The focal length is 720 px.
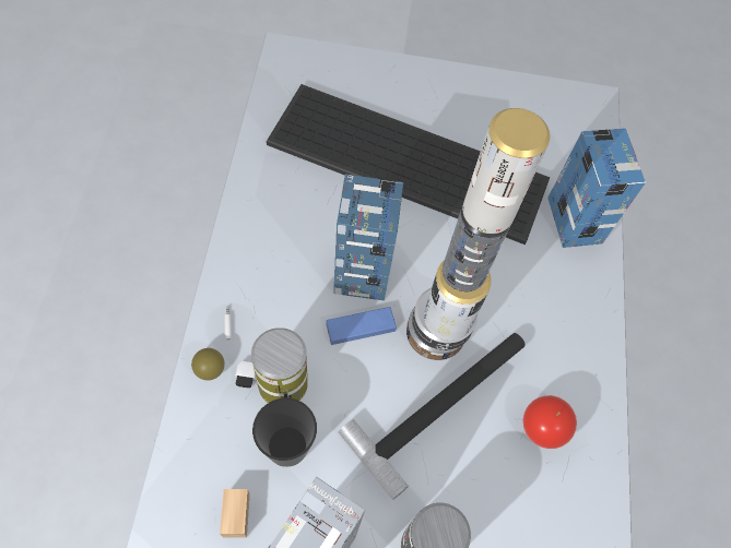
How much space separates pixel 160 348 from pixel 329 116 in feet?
2.670

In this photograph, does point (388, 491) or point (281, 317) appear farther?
point (281, 317)

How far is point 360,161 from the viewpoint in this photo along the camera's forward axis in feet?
3.706

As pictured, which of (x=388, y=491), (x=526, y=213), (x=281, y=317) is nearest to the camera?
(x=388, y=491)

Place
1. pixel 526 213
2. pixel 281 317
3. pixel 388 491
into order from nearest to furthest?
1. pixel 388 491
2. pixel 281 317
3. pixel 526 213

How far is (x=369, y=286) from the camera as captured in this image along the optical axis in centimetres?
100.5

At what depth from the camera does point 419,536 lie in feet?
2.550

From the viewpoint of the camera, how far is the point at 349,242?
35.62 inches

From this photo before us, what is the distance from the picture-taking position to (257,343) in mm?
869

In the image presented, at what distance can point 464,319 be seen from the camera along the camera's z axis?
87.8 centimetres

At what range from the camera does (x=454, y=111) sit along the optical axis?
120.8 centimetres

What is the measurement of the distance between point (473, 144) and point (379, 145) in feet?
0.518

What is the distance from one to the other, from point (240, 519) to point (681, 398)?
4.146 feet

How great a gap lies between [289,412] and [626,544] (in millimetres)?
461

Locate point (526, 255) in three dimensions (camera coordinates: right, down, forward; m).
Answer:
(0.244, -0.027, 1.089)

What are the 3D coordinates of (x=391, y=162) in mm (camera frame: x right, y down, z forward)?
(41, -176, 1136)

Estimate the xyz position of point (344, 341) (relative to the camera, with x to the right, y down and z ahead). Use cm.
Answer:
(-2.9, 9.3, 100.2)

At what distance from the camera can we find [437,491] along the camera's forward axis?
92.0cm

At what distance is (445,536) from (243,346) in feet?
1.257

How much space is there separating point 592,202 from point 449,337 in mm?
279

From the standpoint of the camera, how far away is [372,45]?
2.193 meters
